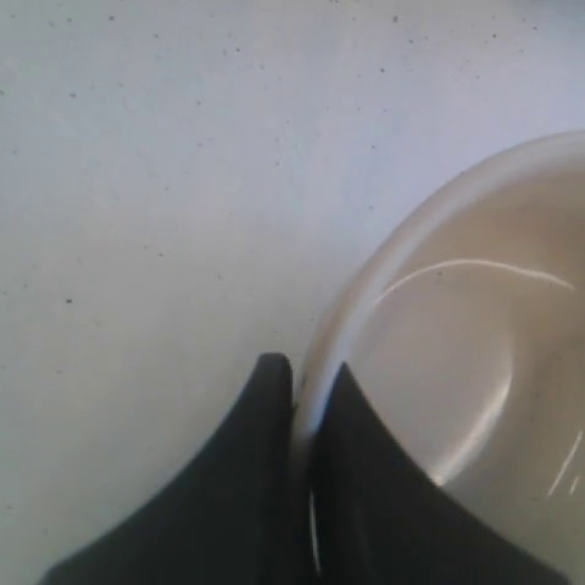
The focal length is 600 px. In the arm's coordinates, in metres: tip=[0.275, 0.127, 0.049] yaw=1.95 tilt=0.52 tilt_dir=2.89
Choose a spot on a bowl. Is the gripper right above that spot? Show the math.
Bowl: pixel (533, 343)
Where the gripper would land: (249, 390)
Offset right in the image ≈ 0.076 m
Offset up in the image ≈ 0.014 m
Image right, in the arm's axes = (cos(yaw), sin(yaw)) = (cos(1.95), sin(1.95)) = (-0.370, 0.929)
Image up, in the arm's axes = (-sin(yaw), cos(yaw)) = (-0.929, -0.370)
Move = offset right × image right + offset up × image up = 0.076 × (-0.370, 0.929) + 0.014 × (-0.929, -0.370) = (-0.041, 0.065) m
New position = tip + move = (0.275, 0.127) + (-0.041, 0.065) = (0.234, 0.192) m
Distance to move = √((-0.041)² + 0.065²) = 0.077 m
Lined up (within 0.02 m)? 0.077 ≥ 0.02, so no
